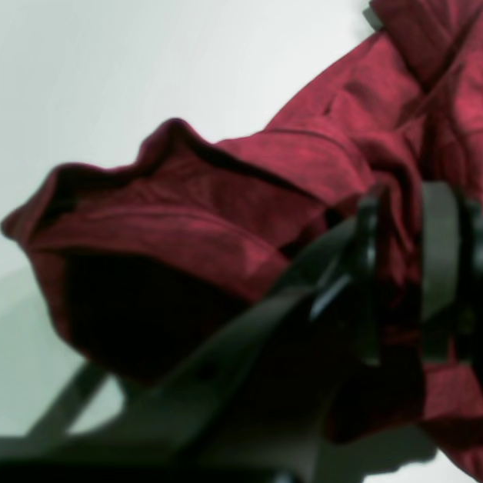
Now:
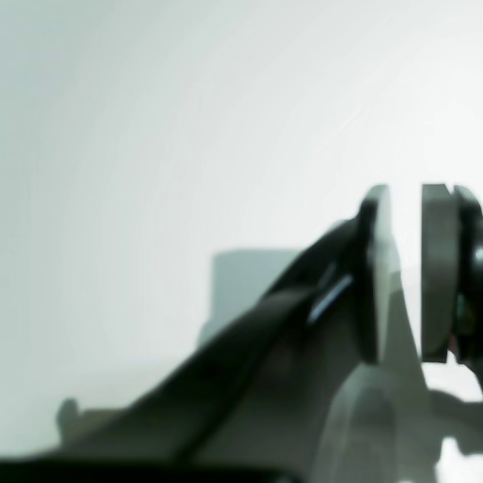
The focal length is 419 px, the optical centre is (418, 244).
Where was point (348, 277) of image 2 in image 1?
on the gripper
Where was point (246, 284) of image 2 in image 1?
out of view
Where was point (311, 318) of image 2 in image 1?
on the gripper
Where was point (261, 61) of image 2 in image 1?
out of view
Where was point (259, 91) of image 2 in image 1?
out of view
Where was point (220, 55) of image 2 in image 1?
out of view
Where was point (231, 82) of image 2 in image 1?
out of view
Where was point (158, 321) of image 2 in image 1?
out of view
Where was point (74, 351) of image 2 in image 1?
out of view
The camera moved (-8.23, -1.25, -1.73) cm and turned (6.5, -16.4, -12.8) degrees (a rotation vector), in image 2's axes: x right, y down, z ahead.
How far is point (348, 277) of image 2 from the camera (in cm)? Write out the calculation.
Match in image 1: it moves with the camera, so can't triangulate
Depth by eye ≈ 8.8 cm
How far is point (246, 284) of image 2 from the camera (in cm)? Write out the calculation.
Match in image 1: out of view, so can't triangulate
Depth by eye ≈ 17.0 cm
